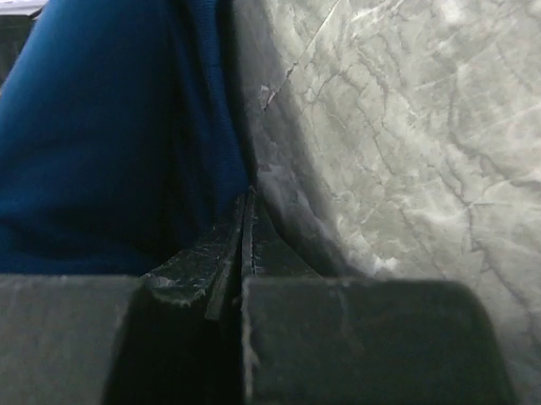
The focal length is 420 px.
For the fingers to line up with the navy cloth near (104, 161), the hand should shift 40 millimetres to the left.
